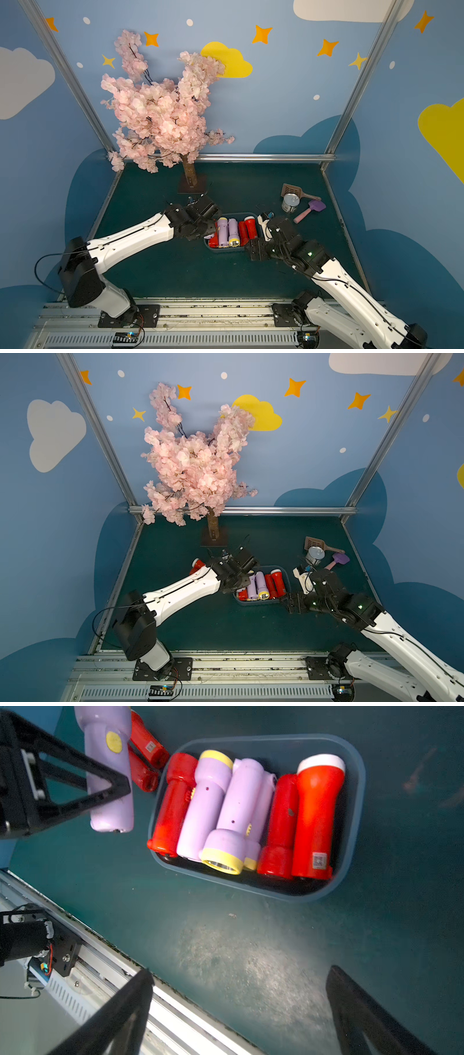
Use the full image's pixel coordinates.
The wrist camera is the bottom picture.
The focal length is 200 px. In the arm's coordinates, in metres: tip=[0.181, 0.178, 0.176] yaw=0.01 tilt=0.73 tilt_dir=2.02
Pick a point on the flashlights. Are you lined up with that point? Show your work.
Flashlights: pixel (315, 812)
Going straight down, the gripper lands at: (279, 939)
Gap right in the picture ≈ 0.048 m
Gap up in the picture ≈ 0.128 m
Picture right, in the arm's axes = (cos(yaw), sin(yaw)) = (cos(0.01), sin(0.01)) = (1.000, 0.010)
Picture up, in the arm's axes = (-sin(yaw), cos(yaw)) = (-0.010, 1.000)
Move = gap right × picture right + gap up × picture up = 0.048 × (1.000, 0.010) + 0.128 × (-0.010, 1.000) = (0.047, 0.128) m
Target = tip + move = (0.181, 0.178) + (0.047, 0.128) = (0.228, 0.306) m
Length of the move = √(0.047² + 0.128²) = 0.136 m
Lined up (within 0.02 m)? 0.136 ≥ 0.02, so no
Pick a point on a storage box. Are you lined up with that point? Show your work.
Storage box: pixel (357, 796)
Going straight down, the gripper lands at: (279, 939)
Gap right in the picture ≈ 0.085 m
Gap up in the picture ≈ 0.133 m
Picture right, in the arm's axes = (cos(yaw), sin(yaw)) = (cos(0.01), sin(0.01)) = (1.000, 0.010)
Picture up, in the arm's axes = (-sin(yaw), cos(yaw)) = (-0.010, 1.000)
Move = gap right × picture right + gap up × picture up = 0.085 × (1.000, 0.010) + 0.133 × (-0.010, 1.000) = (0.084, 0.134) m
Target = tip + move = (0.181, 0.178) + (0.084, 0.134) = (0.265, 0.312) m
Length of the move = √(0.084² + 0.134²) = 0.158 m
Lined up (within 0.02 m)? 0.158 ≥ 0.02, so no
